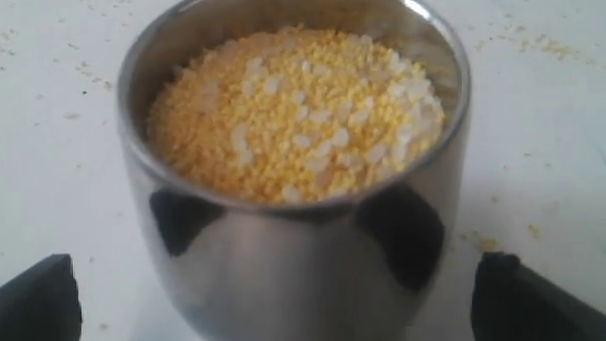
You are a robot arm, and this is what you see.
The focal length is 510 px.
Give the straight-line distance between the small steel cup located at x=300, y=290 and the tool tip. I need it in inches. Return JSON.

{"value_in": 1}

